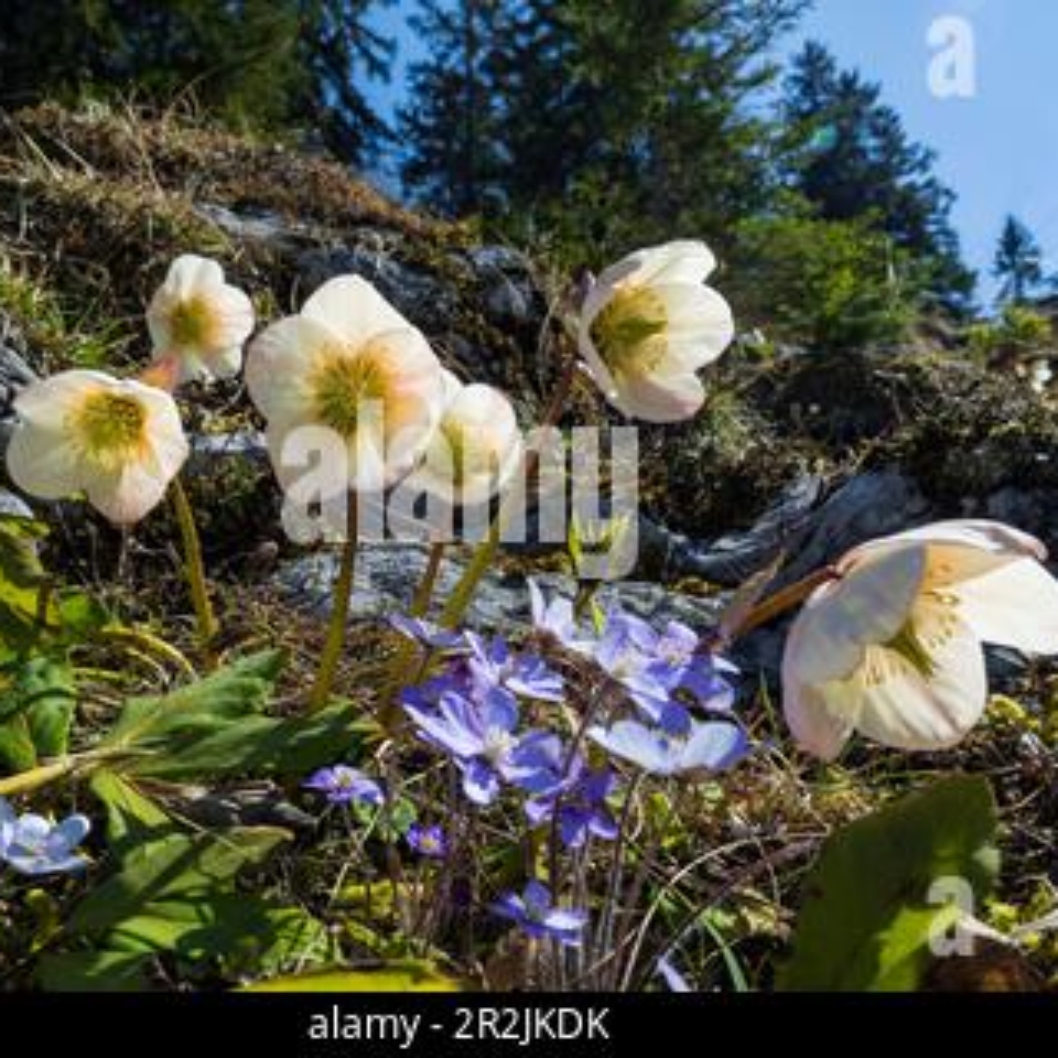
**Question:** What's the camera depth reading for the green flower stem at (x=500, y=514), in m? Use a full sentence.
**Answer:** The green flower stem at (x=500, y=514) has a depth from the camera of 0.564m.

